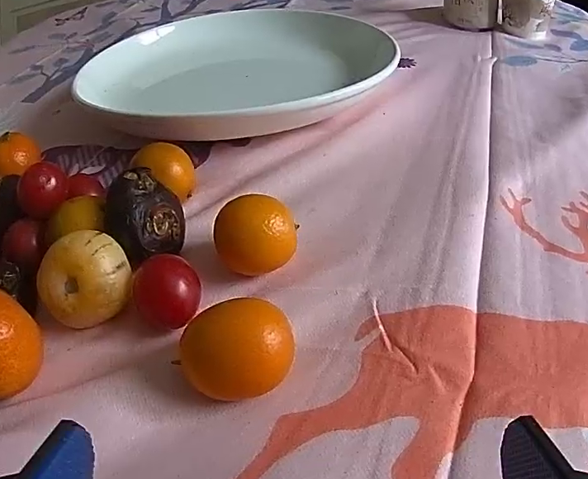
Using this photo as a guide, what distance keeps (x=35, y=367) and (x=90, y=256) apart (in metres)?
0.051

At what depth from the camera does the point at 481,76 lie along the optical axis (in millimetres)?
403

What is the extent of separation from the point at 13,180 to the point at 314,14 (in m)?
0.330

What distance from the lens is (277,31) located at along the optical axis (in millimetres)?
468

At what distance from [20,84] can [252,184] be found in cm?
37.5

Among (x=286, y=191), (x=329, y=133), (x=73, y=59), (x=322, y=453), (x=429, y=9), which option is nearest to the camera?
(x=322, y=453)

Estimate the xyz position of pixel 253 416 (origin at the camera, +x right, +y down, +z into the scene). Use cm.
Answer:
(-1.4, 6.1, 16.9)

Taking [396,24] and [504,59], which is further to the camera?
[396,24]

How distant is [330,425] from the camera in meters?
0.163

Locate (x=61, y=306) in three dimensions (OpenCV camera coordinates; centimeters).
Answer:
(-9.8, 2.7, 19.8)

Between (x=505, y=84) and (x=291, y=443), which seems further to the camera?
(x=505, y=84)

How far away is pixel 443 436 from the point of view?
0.155 m

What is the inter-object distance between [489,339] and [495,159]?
5.76 inches

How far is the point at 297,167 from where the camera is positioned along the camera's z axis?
29.9 centimetres

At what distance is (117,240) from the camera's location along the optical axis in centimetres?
22.3

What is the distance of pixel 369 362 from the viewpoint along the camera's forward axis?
184 millimetres

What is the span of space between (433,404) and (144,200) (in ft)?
0.497

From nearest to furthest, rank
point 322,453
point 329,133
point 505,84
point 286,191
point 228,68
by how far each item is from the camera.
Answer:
point 322,453
point 286,191
point 329,133
point 505,84
point 228,68

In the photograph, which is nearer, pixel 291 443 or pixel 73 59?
pixel 291 443

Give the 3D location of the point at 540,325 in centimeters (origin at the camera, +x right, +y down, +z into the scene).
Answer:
(10.2, 3.4, 19.2)

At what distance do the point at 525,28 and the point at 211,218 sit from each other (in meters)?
0.436

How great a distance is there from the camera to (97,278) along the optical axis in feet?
0.644

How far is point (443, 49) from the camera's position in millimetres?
462
